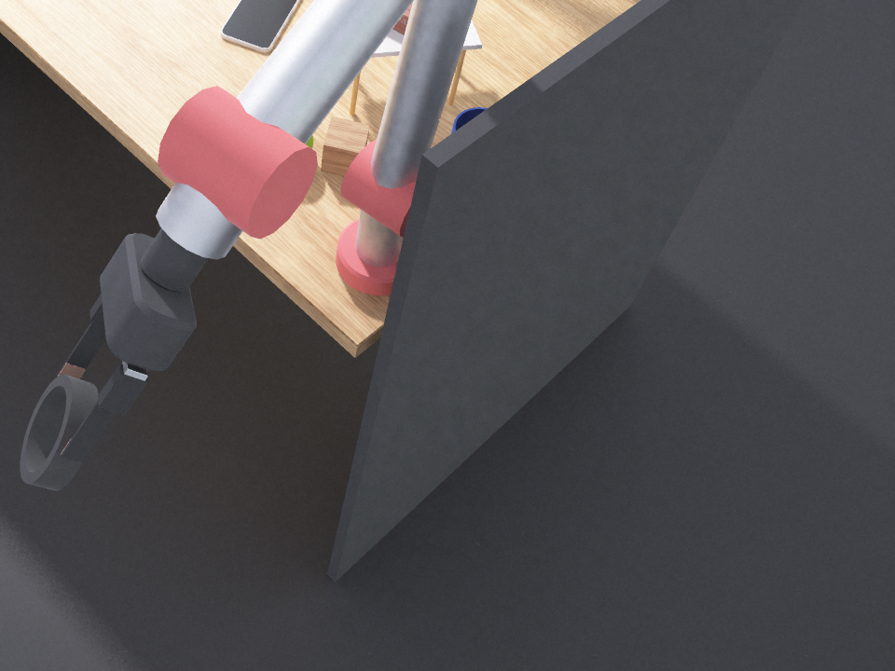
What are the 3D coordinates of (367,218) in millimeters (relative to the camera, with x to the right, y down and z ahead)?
(-95, -140, 1291)

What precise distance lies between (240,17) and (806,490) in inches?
56.30

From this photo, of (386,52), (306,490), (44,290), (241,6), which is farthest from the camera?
(44,290)

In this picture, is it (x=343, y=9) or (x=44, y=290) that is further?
(x=44, y=290)

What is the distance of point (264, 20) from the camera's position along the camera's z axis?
1.590m

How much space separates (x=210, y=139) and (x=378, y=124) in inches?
30.35

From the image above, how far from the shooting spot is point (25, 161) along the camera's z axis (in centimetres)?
228.8

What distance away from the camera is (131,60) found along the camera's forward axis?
1516 millimetres

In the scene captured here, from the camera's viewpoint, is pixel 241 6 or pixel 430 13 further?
pixel 241 6

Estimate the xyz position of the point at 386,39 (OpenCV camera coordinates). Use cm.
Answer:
(-8.2, -39.5, 144.2)

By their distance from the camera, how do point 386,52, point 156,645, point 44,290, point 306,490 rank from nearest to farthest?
1. point 386,52
2. point 156,645
3. point 306,490
4. point 44,290

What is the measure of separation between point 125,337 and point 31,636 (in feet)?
3.856

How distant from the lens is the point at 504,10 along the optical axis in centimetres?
170.3

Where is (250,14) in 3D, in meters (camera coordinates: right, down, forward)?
(-0.291, -0.473, 1.591)

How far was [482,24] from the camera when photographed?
5.504 feet

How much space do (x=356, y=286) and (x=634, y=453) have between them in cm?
98.5

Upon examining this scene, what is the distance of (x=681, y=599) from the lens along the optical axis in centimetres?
201.7

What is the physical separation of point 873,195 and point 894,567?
0.984m

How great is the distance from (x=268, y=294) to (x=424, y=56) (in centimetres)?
119.2

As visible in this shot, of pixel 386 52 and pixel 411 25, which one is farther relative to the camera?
pixel 386 52

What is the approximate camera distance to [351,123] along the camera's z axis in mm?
1452

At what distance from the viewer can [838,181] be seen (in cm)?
267.6

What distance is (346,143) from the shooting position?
1432 millimetres
